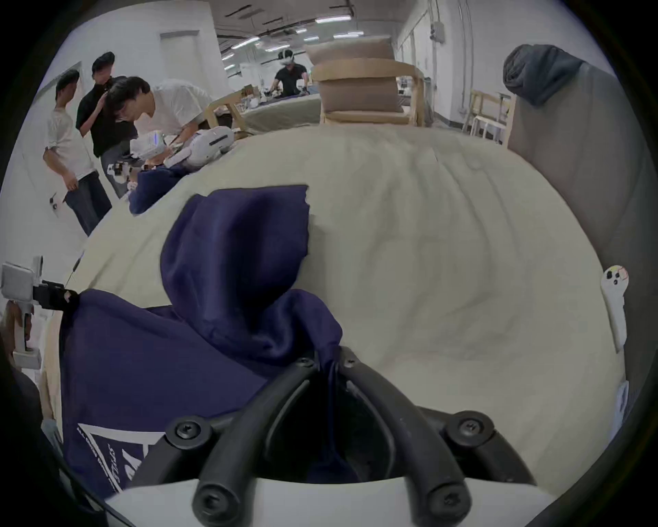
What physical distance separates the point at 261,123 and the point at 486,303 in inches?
76.98

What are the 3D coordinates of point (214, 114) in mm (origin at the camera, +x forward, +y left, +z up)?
(679, 582, 759)

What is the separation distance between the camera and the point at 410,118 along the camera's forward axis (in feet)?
2.37

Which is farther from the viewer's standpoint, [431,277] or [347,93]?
[347,93]

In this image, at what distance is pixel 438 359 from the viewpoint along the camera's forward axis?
108 millimetres

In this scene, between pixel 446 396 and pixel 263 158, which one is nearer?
pixel 446 396

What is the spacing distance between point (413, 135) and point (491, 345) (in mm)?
505

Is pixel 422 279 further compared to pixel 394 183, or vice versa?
pixel 394 183

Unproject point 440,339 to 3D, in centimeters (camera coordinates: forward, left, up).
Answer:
(11.6, -7.8, -5.3)

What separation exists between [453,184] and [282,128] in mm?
1717

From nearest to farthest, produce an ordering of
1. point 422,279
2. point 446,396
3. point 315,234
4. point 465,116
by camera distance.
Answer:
point 446,396 → point 422,279 → point 315,234 → point 465,116

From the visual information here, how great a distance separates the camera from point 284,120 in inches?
53.51

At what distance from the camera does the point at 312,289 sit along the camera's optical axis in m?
0.15

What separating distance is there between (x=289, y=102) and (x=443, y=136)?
1.42m

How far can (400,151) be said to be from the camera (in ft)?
1.05

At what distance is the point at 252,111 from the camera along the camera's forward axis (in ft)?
4.25

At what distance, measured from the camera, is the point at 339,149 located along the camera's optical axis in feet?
1.14

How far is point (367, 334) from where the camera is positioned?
0.417 ft

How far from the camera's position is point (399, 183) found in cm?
24.0

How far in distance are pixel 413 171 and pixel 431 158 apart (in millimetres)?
84

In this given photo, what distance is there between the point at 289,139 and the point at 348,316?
0.50 meters

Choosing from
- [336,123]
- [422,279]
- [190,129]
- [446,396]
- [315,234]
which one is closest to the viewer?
[446,396]

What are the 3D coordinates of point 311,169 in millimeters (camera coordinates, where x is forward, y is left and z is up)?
(292, 29, 153)
